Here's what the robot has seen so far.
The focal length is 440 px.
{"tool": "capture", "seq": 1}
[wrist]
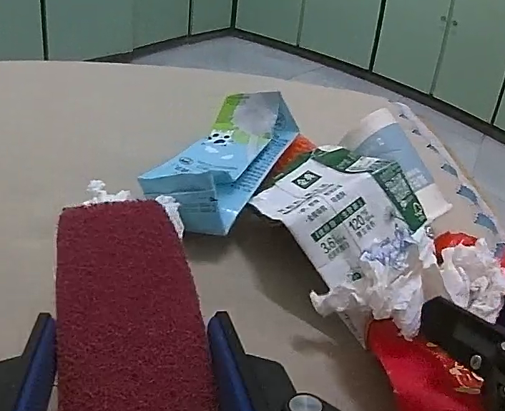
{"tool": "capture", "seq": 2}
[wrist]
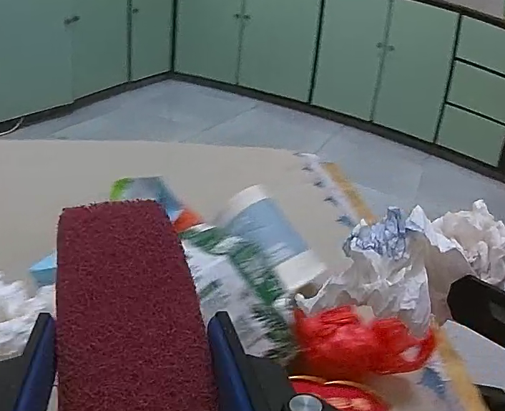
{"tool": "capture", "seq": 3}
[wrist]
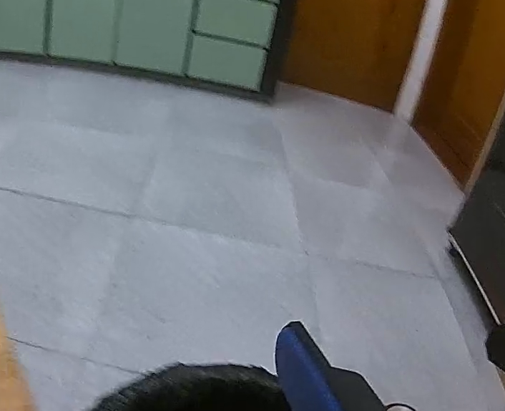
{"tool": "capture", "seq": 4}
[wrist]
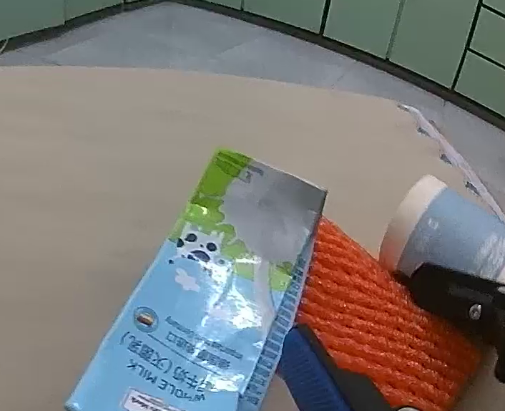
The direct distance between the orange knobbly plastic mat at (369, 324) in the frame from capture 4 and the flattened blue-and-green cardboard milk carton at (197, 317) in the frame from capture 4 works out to 7 centimeters.
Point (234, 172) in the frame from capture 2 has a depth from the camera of 47 centimeters.
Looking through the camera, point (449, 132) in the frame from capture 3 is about 244 centimeters away.
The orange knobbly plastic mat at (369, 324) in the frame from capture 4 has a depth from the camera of 16 centimeters.
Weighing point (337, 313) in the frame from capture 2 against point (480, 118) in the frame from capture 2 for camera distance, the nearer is point (337, 313) in the frame from capture 2.
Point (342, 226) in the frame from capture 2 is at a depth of 40 centimeters.
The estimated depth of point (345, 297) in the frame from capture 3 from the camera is 110 centimeters.
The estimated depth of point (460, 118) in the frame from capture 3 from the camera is 235 centimeters.
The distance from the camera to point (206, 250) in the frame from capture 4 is 15 centimeters.
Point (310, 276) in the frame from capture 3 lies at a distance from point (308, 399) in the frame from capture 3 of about 105 centimeters.
